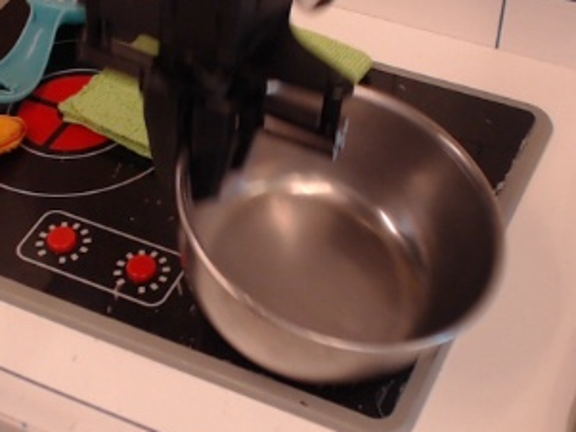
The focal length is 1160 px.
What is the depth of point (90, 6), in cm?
40.1
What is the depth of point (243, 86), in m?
0.392
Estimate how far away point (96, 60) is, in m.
0.418
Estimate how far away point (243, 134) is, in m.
0.405
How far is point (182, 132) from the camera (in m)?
0.421
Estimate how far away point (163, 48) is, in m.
0.401
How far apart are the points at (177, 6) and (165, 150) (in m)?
0.060
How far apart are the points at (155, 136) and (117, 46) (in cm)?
3.4
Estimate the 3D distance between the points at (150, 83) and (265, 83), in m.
0.040
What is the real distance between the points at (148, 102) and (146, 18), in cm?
2.9
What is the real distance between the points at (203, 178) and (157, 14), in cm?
6.1
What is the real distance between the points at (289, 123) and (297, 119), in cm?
0.3
